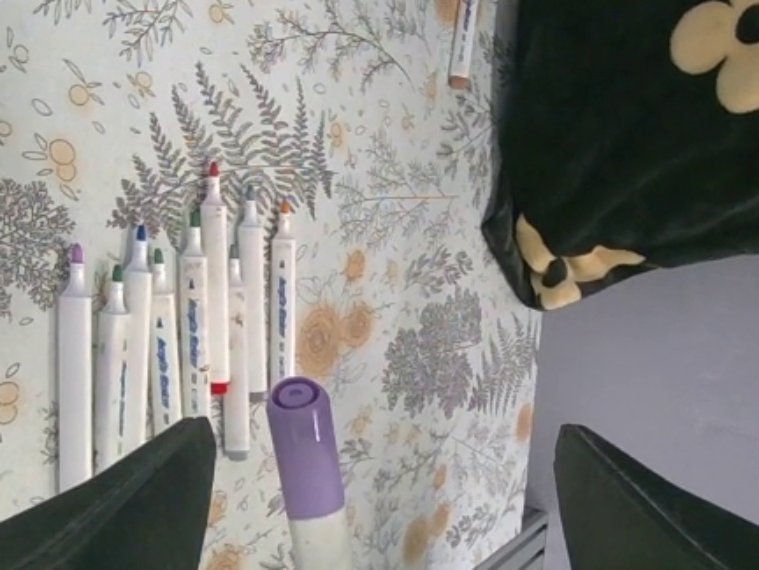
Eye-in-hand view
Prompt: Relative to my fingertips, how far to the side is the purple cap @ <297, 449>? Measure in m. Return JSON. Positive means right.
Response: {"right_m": -0.018}

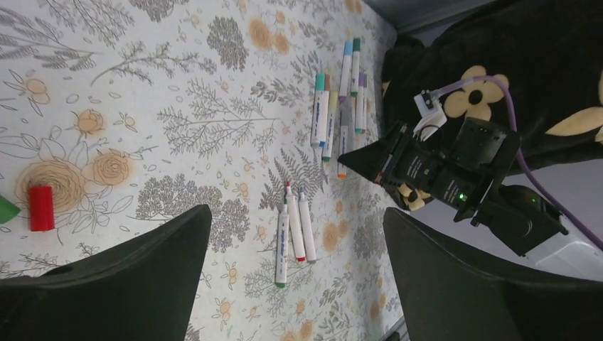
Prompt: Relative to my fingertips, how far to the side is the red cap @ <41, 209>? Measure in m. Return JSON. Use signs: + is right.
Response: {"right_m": -0.175}

